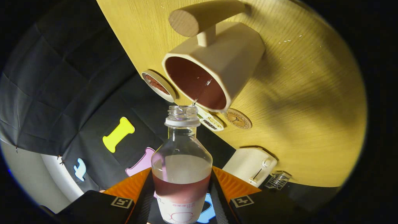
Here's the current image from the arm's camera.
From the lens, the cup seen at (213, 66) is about 9.5 centimetres away.
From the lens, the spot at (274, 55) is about 14.9 centimetres away.
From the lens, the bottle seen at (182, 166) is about 10.0 centimetres away.
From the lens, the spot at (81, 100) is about 70.6 centimetres away.
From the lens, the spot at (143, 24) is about 27.4 centimetres away.
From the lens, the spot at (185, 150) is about 10.7 centimetres away.
